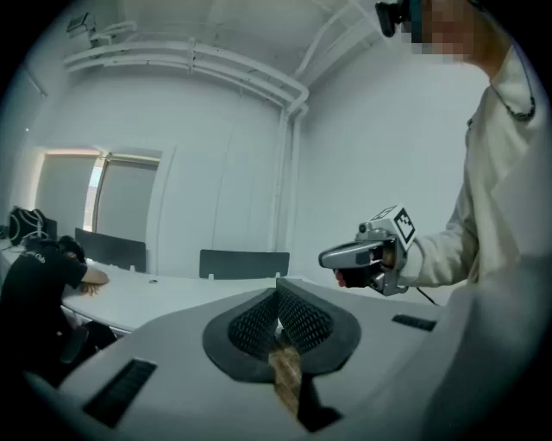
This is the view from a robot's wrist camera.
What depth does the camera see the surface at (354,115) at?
103.5 centimetres.
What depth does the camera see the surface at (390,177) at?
75.7 centimetres.
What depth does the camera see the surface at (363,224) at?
23.9 centimetres.
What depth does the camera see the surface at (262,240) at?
127.2 centimetres.
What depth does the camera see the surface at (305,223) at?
142.5 centimetres.
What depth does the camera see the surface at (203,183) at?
103.1 centimetres.
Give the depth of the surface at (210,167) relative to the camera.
106.5 centimetres.
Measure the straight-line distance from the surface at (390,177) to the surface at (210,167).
147.3 centimetres.
